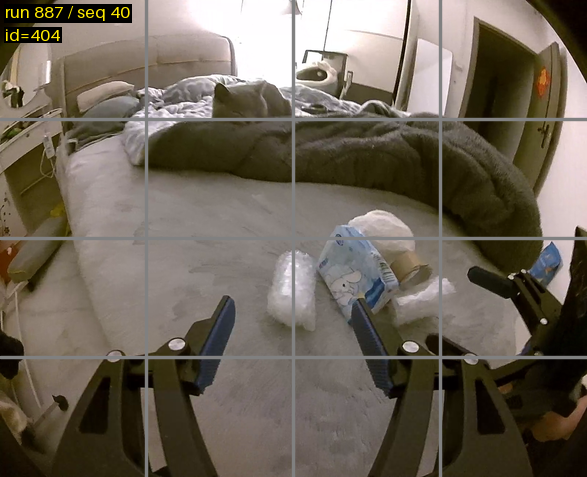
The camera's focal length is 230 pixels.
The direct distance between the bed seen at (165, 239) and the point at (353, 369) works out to nine inches.
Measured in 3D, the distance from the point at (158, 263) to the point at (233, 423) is seven inches.
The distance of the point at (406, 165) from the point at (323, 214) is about seven inches.
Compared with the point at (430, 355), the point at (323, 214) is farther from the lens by nine inches.
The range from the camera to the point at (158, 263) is eight inches.
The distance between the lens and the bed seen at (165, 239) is nine inches.
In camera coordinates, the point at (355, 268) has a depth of seven inches.
